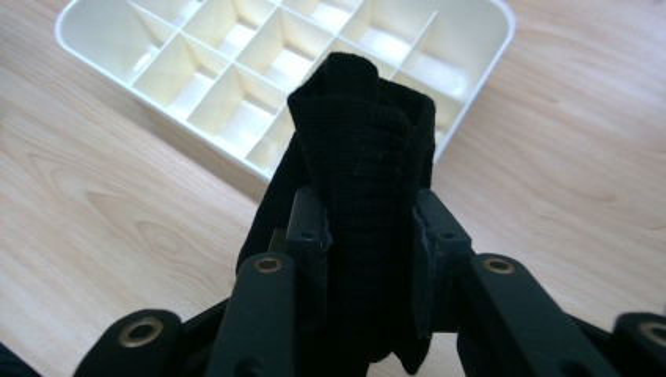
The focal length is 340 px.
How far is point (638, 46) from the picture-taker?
1.030ft

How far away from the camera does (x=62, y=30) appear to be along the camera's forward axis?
0.825ft

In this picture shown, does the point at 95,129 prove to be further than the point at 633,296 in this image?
Yes

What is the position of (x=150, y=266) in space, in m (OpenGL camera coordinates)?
(-0.151, -0.065, -0.281)

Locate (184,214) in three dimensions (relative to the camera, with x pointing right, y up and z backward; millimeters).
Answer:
(-126, -22, -290)

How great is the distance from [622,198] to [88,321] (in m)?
0.445

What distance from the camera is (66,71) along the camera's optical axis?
0.332m

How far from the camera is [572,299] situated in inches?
10.28

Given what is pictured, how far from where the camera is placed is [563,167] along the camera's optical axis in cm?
28.7

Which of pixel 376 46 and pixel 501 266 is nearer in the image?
pixel 501 266

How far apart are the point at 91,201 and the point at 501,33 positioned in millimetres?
359

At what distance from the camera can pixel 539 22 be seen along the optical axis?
325 mm

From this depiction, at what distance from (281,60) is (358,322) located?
0.951 feet

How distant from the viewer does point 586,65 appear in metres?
0.311

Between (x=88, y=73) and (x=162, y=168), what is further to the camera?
(x=88, y=73)

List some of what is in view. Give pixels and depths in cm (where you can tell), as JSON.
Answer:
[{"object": "white compartment tray", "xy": [95, 54]}, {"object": "folded black cloth", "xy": [362, 157], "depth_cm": 8.3}]

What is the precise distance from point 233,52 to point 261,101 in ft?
0.206

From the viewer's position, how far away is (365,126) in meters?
0.083
